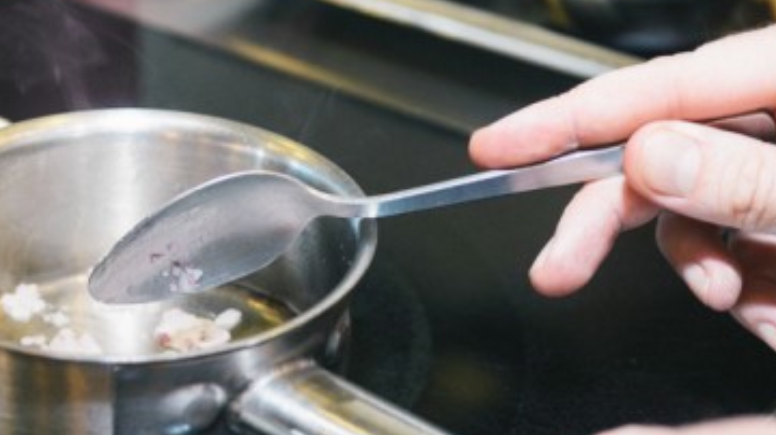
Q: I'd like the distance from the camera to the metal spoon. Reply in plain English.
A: Roughly 0.887 meters from the viewpoint.
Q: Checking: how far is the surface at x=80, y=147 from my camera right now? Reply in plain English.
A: The depth is 0.926 meters.
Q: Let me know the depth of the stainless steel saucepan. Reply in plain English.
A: Depth: 0.819 meters.
